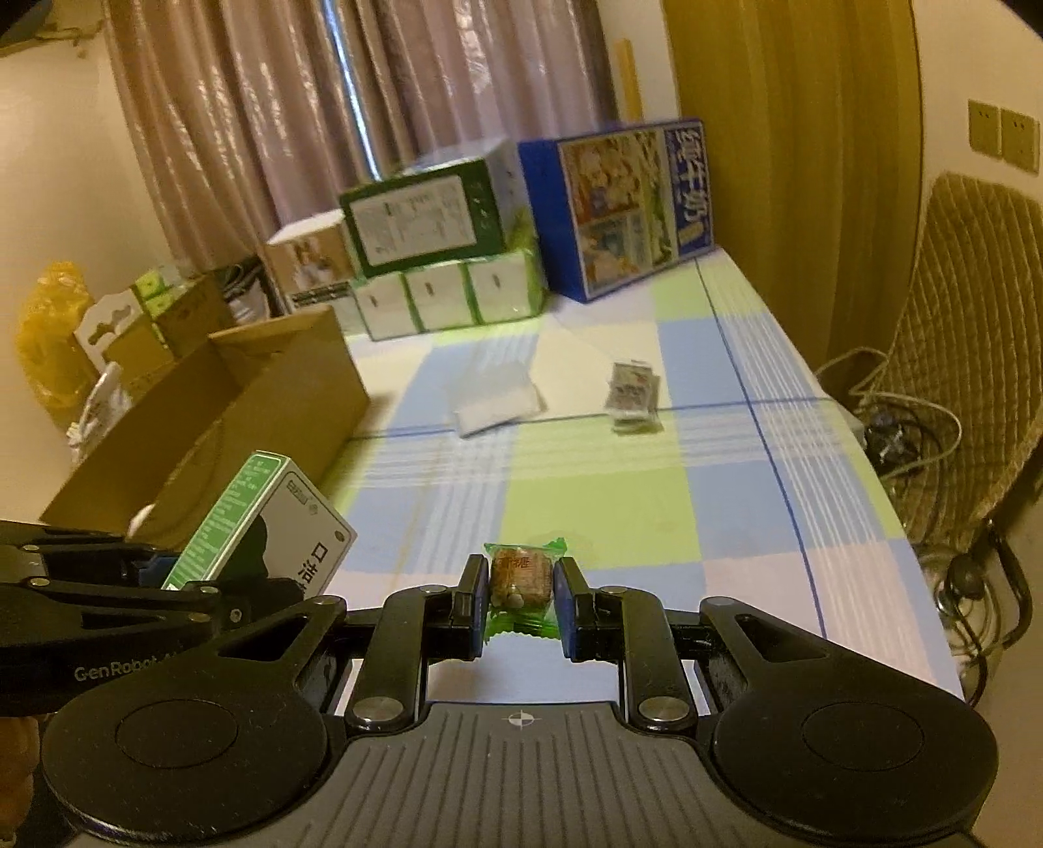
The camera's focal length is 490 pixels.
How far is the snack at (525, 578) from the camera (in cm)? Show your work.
Physical size ~ 2.7 cm
Endpoints: (525, 545), (525, 634)
Size in pixels = 634 - 545 = 89 px
Distance = focal length * physical size / size in pixels = 490 * 2.7 / 89 = 14.9 cm
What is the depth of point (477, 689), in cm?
27.9
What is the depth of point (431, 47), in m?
1.149
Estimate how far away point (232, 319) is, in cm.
142.5
